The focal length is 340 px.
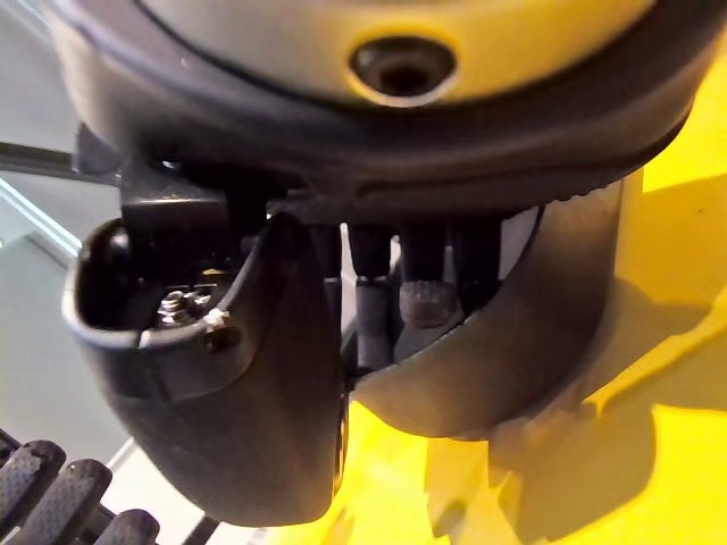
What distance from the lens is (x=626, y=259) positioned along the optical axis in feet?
0.397

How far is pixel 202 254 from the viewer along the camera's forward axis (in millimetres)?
61

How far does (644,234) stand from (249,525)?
14.8 centimetres

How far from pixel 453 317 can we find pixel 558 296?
3.4 cm

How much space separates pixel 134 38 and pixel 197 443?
67 mm

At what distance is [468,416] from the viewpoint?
0.102 metres

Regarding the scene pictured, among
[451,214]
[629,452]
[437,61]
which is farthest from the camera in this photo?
[629,452]

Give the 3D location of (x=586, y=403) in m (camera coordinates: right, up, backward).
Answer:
(0.069, -0.040, -0.110)

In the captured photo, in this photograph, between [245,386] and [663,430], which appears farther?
[663,430]

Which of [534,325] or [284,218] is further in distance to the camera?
[534,325]

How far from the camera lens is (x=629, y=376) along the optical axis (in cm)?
10.5

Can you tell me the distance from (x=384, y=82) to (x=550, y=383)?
0.104 m

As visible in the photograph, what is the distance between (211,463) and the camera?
66 mm

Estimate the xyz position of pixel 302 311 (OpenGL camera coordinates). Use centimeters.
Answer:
(-1.4, -0.7, -6.9)

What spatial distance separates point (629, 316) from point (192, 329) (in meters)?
0.127

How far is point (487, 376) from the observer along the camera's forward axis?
9.6 cm

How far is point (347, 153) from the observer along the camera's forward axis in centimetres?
5.5

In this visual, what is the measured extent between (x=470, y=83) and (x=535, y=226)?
5.4 cm

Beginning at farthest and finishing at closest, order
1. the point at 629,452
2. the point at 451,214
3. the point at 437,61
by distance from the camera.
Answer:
the point at 629,452, the point at 451,214, the point at 437,61

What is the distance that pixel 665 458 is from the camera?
0.089m

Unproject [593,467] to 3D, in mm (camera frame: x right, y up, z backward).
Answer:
(65, -55, -100)

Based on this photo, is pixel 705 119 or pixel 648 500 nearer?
pixel 648 500

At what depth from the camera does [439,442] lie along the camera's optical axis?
14.2 cm
